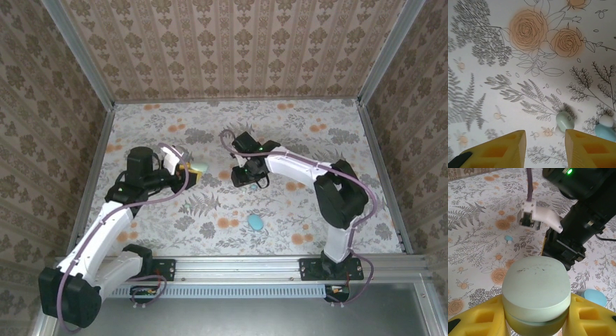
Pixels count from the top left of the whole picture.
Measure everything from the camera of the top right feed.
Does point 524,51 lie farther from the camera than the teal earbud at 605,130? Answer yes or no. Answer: yes
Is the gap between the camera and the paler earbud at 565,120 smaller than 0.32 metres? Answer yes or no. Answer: yes
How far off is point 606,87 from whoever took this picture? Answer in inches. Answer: 4.9
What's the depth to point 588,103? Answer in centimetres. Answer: 13.2
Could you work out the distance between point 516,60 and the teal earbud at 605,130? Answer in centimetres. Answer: 11.3
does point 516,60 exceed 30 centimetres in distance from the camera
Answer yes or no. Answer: no
